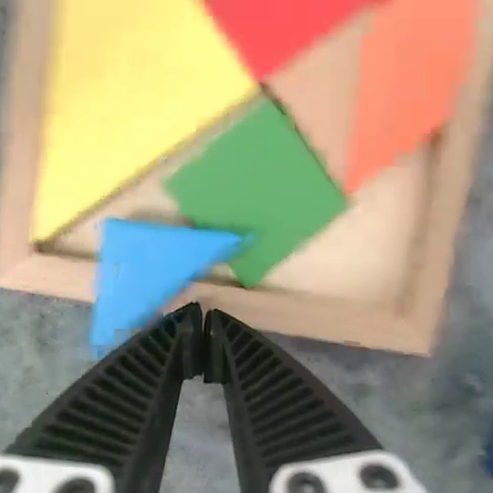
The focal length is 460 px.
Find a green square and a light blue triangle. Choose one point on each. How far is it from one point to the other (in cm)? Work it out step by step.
Green square: at (260, 184), depth ≈ 12.7 cm
Light blue triangle: at (142, 278), depth ≈ 12.3 cm
Offset in the image plane ≈ 4.1 cm
Depth offset = 12.7 − 12.3 = 0.4 cm
Straight-line distance = √(offset in the image plane² + depth offset²) = √(4.1² + 0.4²) = 4.1 cm
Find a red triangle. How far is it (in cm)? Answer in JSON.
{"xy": [286, 26], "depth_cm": 12.3}
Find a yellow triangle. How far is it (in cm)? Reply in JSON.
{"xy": [131, 97], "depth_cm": 12.1}
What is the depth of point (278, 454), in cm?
7.7
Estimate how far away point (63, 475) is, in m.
0.069
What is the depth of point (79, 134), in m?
0.122
